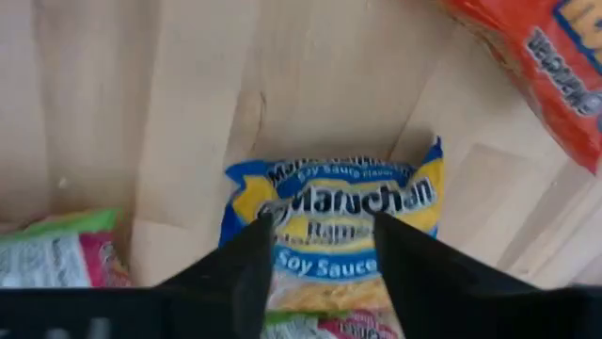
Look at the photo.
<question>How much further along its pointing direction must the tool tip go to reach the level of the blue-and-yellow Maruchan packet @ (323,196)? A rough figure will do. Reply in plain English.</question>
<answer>Counting only the direction the gripper points, the blue-and-yellow Maruchan packet @ (323,196) is ahead of the jaw tips by 3 centimetres.</answer>
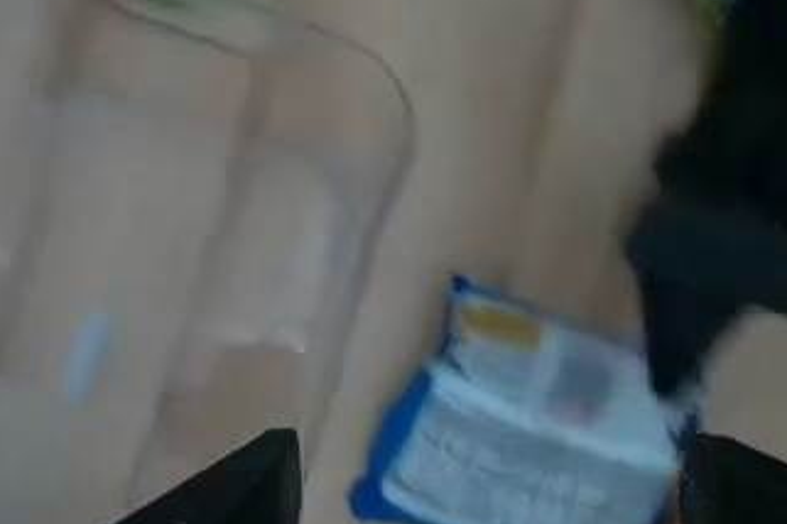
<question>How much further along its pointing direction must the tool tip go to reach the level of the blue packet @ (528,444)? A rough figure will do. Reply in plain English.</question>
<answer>Counting only the direction the gripper points, the blue packet @ (528,444) is ahead of the jaw tips by 21 centimetres.</answer>
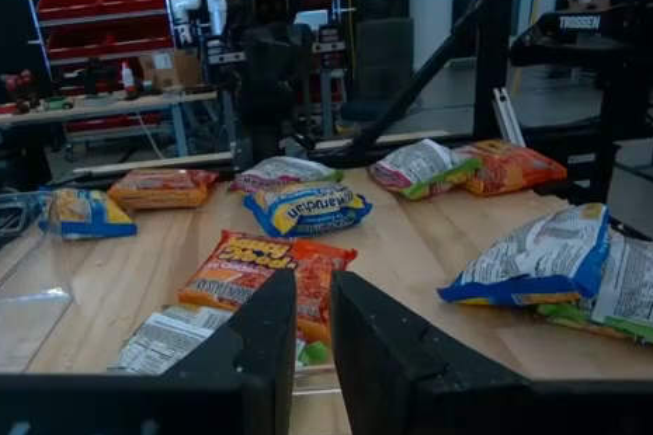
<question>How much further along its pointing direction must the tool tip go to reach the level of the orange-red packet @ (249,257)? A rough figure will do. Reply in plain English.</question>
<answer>Counting only the direction the gripper points, the orange-red packet @ (249,257) is ahead of the jaw tips by 29 centimetres.</answer>
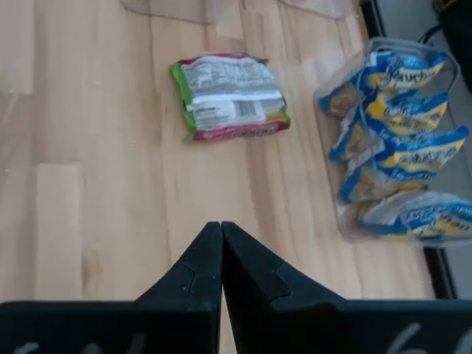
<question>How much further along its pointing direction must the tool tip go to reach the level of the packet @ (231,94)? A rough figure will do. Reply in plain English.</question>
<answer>Counting only the direction the gripper points, the packet @ (231,94) is ahead of the jaw tips by 30 centimetres.</answer>
